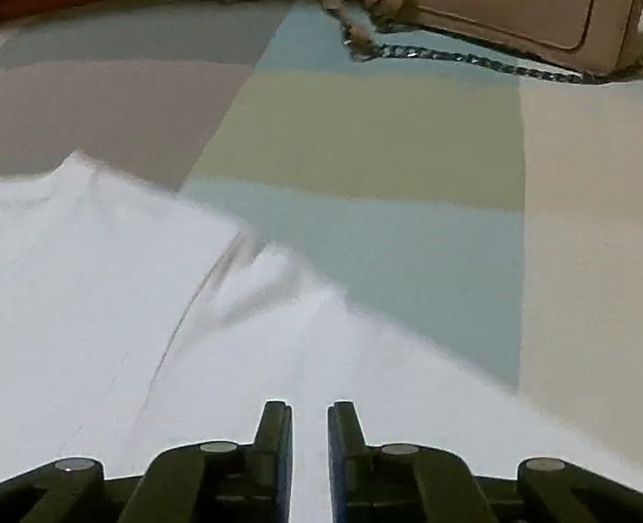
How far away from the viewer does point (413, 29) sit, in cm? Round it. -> about 46 centimetres
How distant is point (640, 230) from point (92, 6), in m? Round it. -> about 0.48 metres
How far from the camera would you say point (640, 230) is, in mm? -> about 301 millimetres
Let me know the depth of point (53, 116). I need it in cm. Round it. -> about 40 centimetres
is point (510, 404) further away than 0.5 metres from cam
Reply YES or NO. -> NO
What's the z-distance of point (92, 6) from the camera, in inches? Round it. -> about 21 inches
